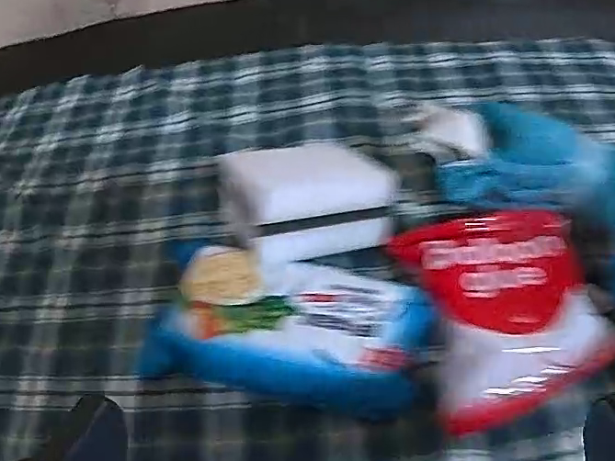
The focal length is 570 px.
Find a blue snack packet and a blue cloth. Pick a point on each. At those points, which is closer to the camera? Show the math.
Blue snack packet: pixel (287, 334), depth: about 17.2 cm
Blue cloth: pixel (558, 164), depth: about 20.1 cm
Comparison: 17.2 < 20.1
Closer to the camera: blue snack packet
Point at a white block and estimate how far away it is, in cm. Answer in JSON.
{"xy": [305, 201], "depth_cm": 18.7}
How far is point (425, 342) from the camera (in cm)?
17.7
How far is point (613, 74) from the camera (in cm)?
31.6
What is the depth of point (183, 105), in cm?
29.6
